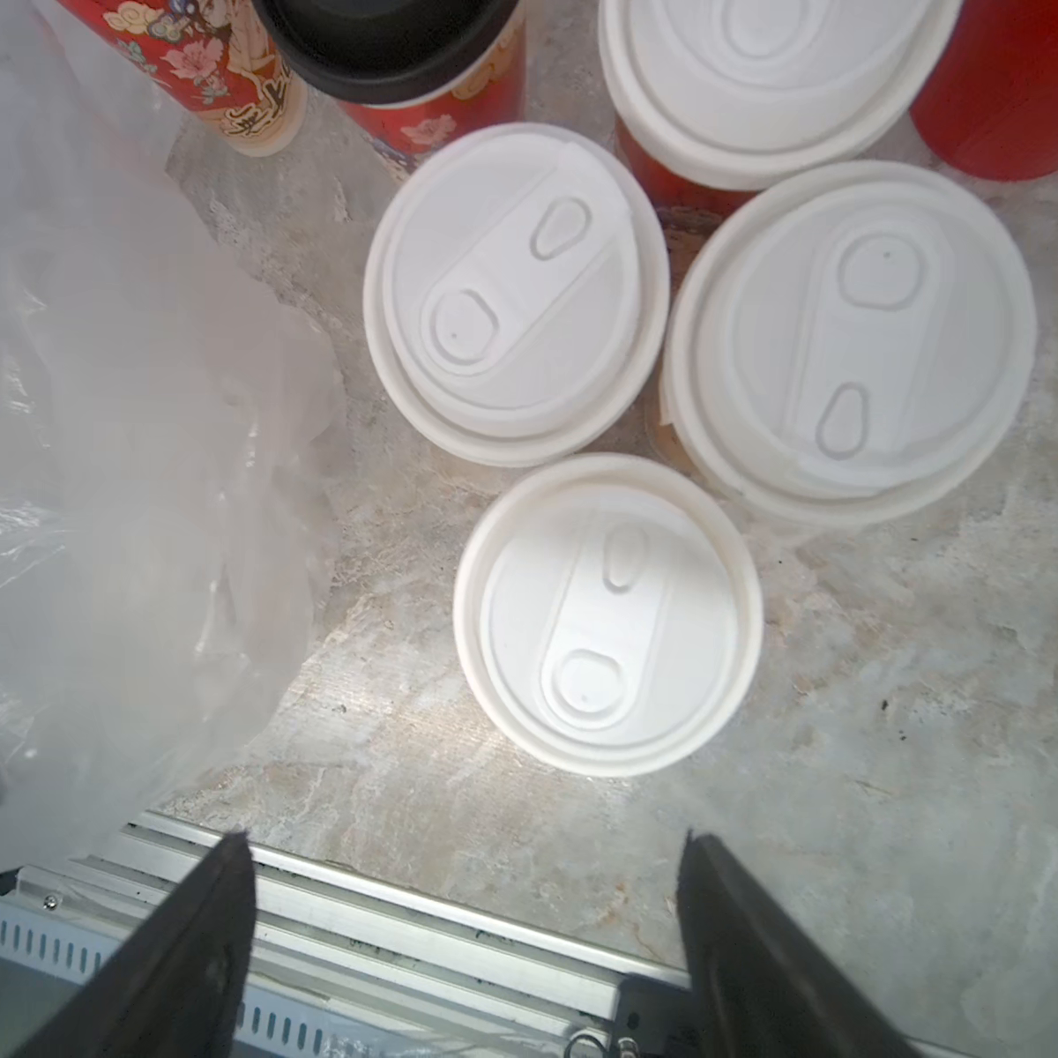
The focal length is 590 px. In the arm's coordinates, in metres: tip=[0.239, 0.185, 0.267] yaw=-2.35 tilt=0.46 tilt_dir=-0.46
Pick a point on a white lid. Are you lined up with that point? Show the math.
White lid: at (607, 607)
Spot straight below the gripper: (522, 712)
Error right in the image ≈ 0.023 m
Error up in the image ≈ 0.028 m
Image right, in the arm's axes = (cos(yaw), sin(yaw)) = (cos(-2.35), sin(-2.35)) = (-0.703, -0.711)
Image up, in the arm's axes = (-sin(yaw), cos(yaw)) = (0.711, -0.703)
Move = error right * image right + error up * image up = 0.023 * (-0.703, -0.711) + 0.028 * (0.711, -0.703) = (0.004, -0.036) m
Goal = tip + move = (0.239, 0.185) + (0.004, -0.036) = (0.243, 0.149) m
Distance to move = sqrt(0.004^2 + (-0.036)^2) = 0.036 m
Lined up (within 0.02 m)? 0.036 >= 0.02, so no
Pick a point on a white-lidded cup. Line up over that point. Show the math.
White-lidded cup: at (853, 332)
Spot straight below the gripper: (522, 712)
Error right in the image ≈ 0.083 m
Error up in the image ≈ 0.096 m
Image right, in the arm's axes = (cos(yaw), sin(yaw)) = (cos(-2.35), sin(-2.35)) = (-0.703, -0.711)
Image up, in the arm's axes = (-sin(yaw), cos(yaw)) = (0.711, -0.703)
Move = error right * image right + error up * image up = 0.083 * (-0.703, -0.711) + 0.096 * (0.711, -0.703) = (0.010, -0.127) m
Goal = tip + move = (0.239, 0.185) + (0.010, -0.127) = (0.249, 0.058) m
Distance to move = sqrt(0.010^2 + (-0.127)^2) = 0.127 m
Already lined up (within 0.02 m)? 0.127 >= 0.02, so no
